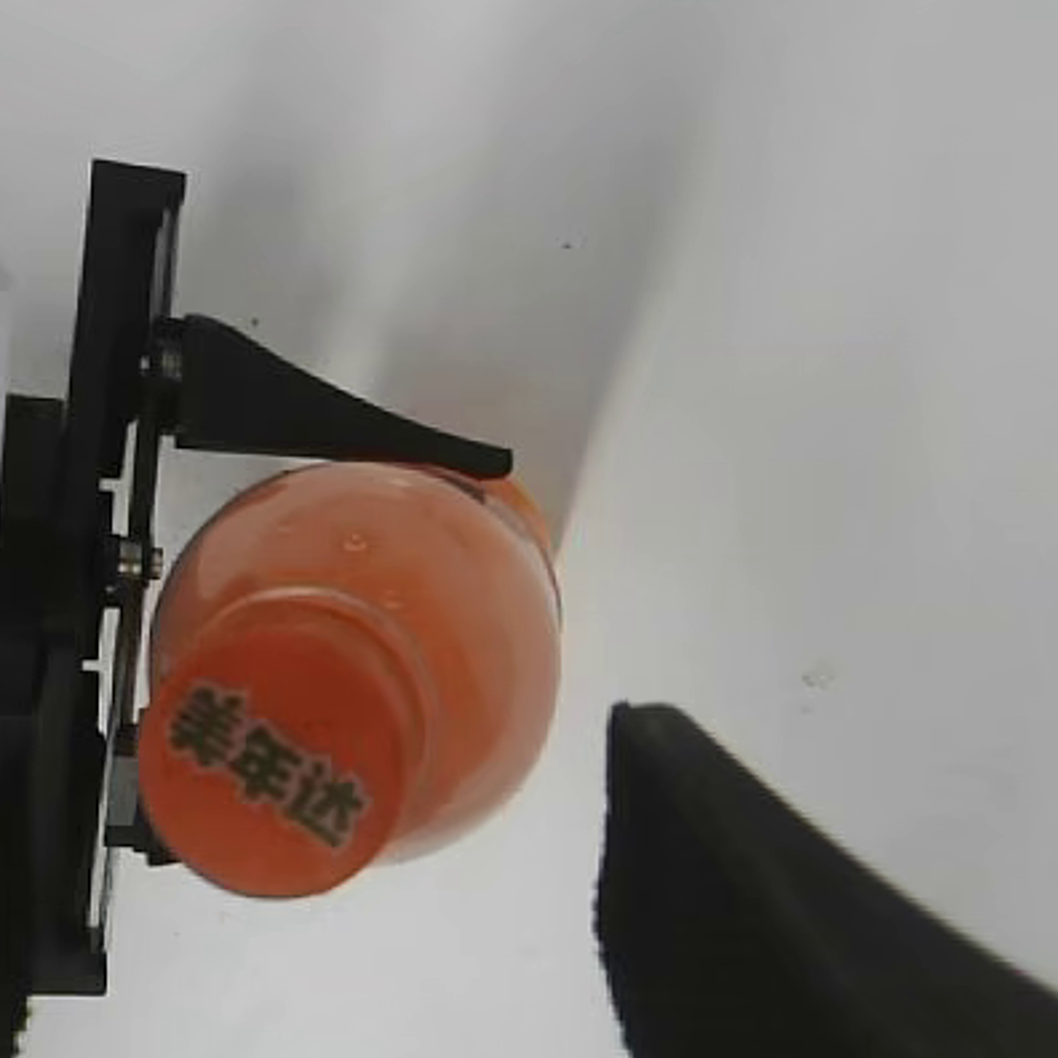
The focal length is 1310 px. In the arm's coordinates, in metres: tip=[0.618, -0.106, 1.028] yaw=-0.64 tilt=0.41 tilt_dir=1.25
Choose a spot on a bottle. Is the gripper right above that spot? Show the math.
Bottle: at (351, 663)
Where the gripper would land: (346, 770)
Gap right in the picture ≈ 0.000 m
Gap up in the picture ≈ 0.011 m
Picture right, in the arm's axes = (cos(yaw), sin(yaw)) = (cos(-0.64), sin(-0.64)) = (0.802, -0.597)
Picture up, in the arm's axes = (-sin(yaw), cos(yaw)) = (0.597, 0.802)
Move = gap right × picture right + gap up × picture up = 0.000 × (0.802, -0.597) + 0.011 × (0.597, 0.802) = (0.007, 0.009) m
Goal = tip + move = (0.618, -0.106) + (0.007, 0.009) = (0.625, -0.097) m
Length of the move = √(0.007² + 0.009²) = 0.011 m
Lined up (within 0.02 m)? 0.011 < 0.02, so yes
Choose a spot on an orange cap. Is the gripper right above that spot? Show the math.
Orange cap: at (281, 730)
Where the gripper would land: (346, 770)
Gap right in the picture ≈ -0.007 m
Gap up in the picture ≈ 0.005 m
Picture right, in the arm's axes = (cos(yaw), sin(yaw)) = (cos(-0.64), sin(-0.64)) = (0.802, -0.597)
Picture up, in the arm's axes = (-sin(yaw), cos(yaw)) = (0.597, 0.802)
Move = gap right × picture right + gap up × picture up = -0.007 × (0.802, -0.597) + 0.005 × (0.597, 0.802) = (-0.003, 0.008) m
Goal = tip + move = (0.618, -0.106) + (-0.003, 0.008) = (0.615, -0.098) m
Length of the move = √((-0.003)² + 0.008²) = 0.009 m
Lined up (within 0.02 m)? 0.009 < 0.02, so yes
